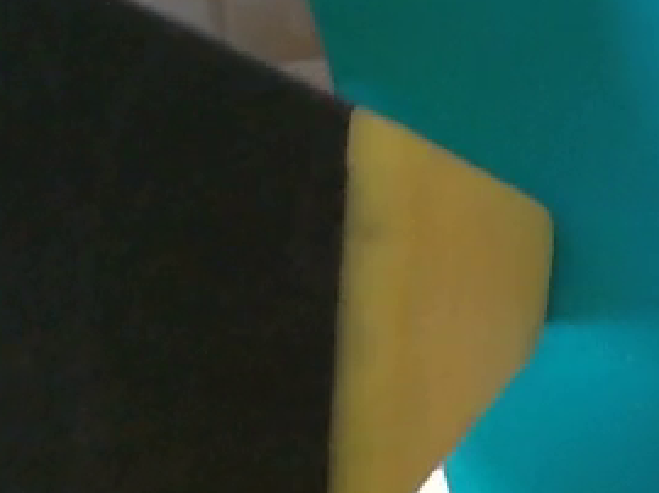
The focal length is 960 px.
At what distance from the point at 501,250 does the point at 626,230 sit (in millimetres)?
19

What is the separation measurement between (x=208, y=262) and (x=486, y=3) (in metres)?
0.054

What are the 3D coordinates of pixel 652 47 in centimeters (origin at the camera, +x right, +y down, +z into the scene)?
(3.1, -1.9, 9.3)

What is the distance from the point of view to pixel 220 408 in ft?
0.218

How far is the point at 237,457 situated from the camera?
6.8 cm

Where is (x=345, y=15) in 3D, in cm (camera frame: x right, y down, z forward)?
(0.2, -2.6, 11.4)

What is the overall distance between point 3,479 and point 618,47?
0.226 ft

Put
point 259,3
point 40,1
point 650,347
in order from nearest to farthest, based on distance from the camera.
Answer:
point 40,1, point 650,347, point 259,3

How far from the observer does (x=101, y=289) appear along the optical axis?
0.062 m

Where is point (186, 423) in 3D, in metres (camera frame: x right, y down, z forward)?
(-0.010, 0.012, 0.066)

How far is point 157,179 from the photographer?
62mm

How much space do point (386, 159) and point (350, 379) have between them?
16 mm

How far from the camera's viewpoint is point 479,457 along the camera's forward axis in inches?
4.20

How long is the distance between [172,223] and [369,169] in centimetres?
1.4

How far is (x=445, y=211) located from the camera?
73mm

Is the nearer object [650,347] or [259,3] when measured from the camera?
[650,347]

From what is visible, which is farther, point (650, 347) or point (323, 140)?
point (650, 347)

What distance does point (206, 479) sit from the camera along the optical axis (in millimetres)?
67

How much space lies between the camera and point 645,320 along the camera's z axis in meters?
0.095

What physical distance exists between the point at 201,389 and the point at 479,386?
0.030m

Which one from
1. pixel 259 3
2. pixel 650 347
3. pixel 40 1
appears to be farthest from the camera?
pixel 259 3

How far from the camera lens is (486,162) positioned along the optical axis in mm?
105
